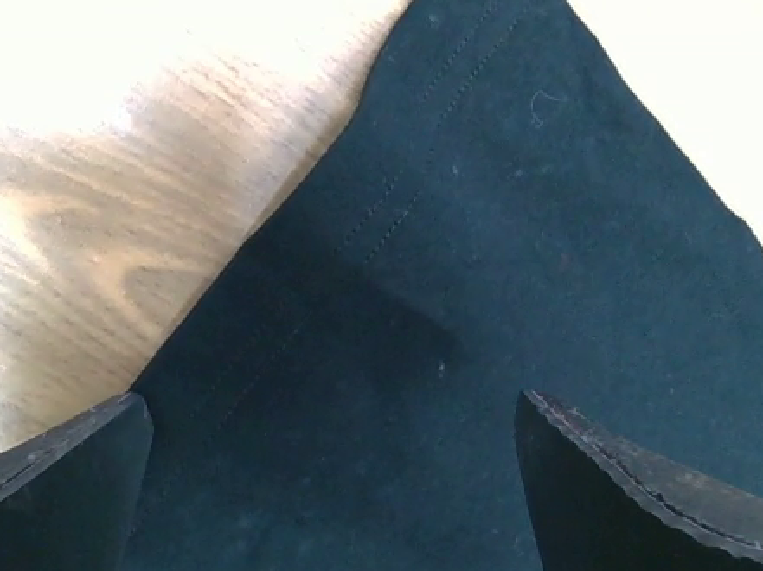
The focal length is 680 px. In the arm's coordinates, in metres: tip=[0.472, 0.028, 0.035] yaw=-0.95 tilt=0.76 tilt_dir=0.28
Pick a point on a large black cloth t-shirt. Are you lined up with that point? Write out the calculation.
Large black cloth t-shirt: at (504, 234)
Going straight down, the gripper lands at: (314, 388)
Error right in the picture ≈ 0.049 m
Error up in the picture ≈ 0.036 m
Picture right, in the arm's axes = (cos(yaw), sin(yaw)) = (cos(-0.95), sin(-0.95)) = (0.582, -0.813)
Picture up, in the arm's axes = (-sin(yaw), cos(yaw)) = (0.813, 0.582)
Move = error right · picture right + error up · picture up = 0.049 · (0.582, -0.813) + 0.036 · (0.813, 0.582) = (0.058, -0.019) m
Goal = tip + move = (0.472, 0.028) + (0.058, -0.019) = (0.530, 0.009) m
Length of the move = √(0.058² + (-0.019)²) = 0.061 m
Lined up (within 0.02 m)? 0.061 ≥ 0.02, so no
